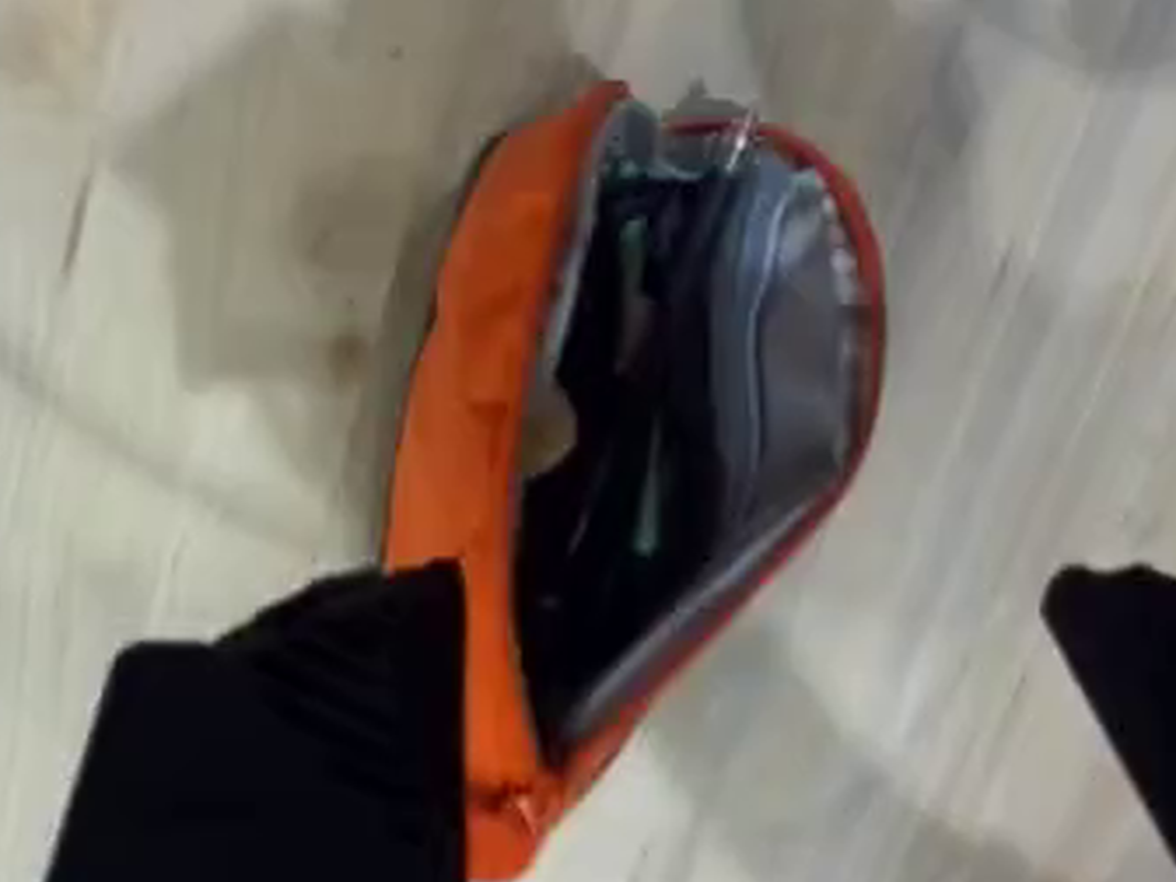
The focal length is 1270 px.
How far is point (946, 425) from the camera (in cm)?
41.2
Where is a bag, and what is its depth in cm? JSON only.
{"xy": [645, 383], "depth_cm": 35.6}
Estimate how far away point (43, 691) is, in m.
0.404
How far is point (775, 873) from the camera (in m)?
0.457
